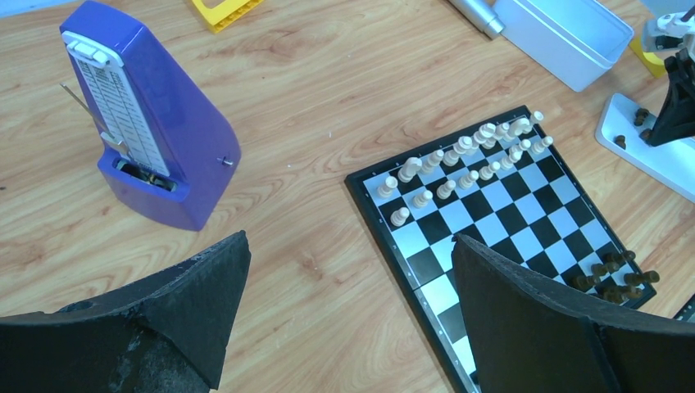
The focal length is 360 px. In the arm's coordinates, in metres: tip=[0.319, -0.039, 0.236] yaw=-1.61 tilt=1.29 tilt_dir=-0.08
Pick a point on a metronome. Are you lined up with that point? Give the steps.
Metronome: at (167, 164)
Going straight down, the gripper lands at: (316, 301)
Gap right in the picture ~ -0.130 m
Gap up in the picture ~ 0.091 m
Picture right, in the arm's axes = (cos(yaw), sin(yaw)) = (cos(-1.61), sin(-1.61)) = (-0.039, -0.999)
Picture up, in the arm's axes = (-sin(yaw), cos(yaw)) = (0.999, -0.039)
Move = gap right * picture right + gap up * picture up = -0.130 * (-0.039, -0.999) + 0.091 * (0.999, -0.039) = (0.096, 0.126) m
Goal = tip + move = (0.319, -0.039) + (0.096, 0.126) = (0.415, 0.087) m
Length of the move = sqrt(0.096**2 + 0.126**2) = 0.158 m
Lined up (within 0.02 m)? 0.158 >= 0.02, so no
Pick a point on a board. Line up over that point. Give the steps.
Board: at (527, 212)
Going straight down, the gripper lands at: (316, 301)
Gap right in the picture ~ 0.246 m
Gap up in the picture ~ 0.110 m
Picture right, in the arm's axes = (cos(yaw), sin(yaw)) = (cos(-1.61), sin(-1.61)) = (-0.039, -0.999)
Picture up, in the arm's axes = (-sin(yaw), cos(yaw)) = (0.999, -0.039)
Move = gap right * picture right + gap up * picture up = 0.246 * (-0.039, -0.999) + 0.110 * (0.999, -0.039) = (0.100, -0.250) m
Goal = tip + move = (0.319, -0.039) + (0.100, -0.250) = (0.419, -0.289) m
Length of the move = sqrt(0.100**2 + (-0.250)**2) = 0.269 m
Lined up to begin with (within 0.02 m)? 0.269 >= 0.02, so no
